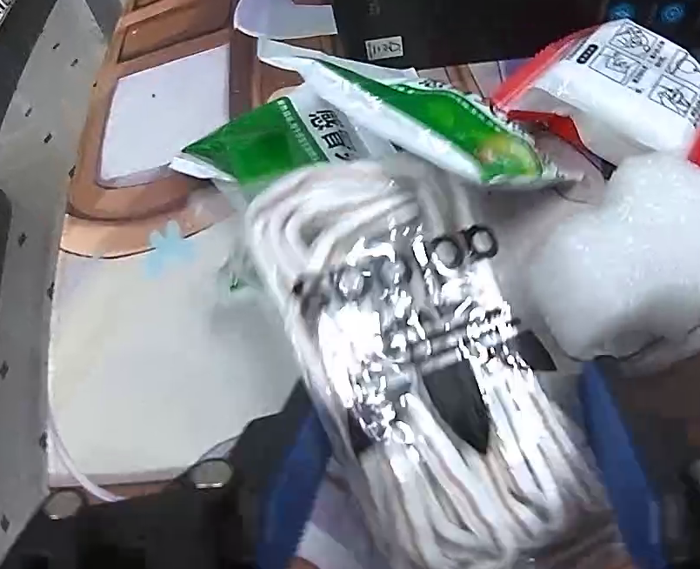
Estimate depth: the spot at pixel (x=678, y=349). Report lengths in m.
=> 0.120 m
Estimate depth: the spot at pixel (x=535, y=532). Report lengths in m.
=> 0.091 m
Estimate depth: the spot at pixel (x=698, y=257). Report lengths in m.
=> 0.099 m
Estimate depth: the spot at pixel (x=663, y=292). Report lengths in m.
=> 0.098 m
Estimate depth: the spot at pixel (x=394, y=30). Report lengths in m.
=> 0.164 m
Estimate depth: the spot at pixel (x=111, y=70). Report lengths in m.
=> 0.220 m
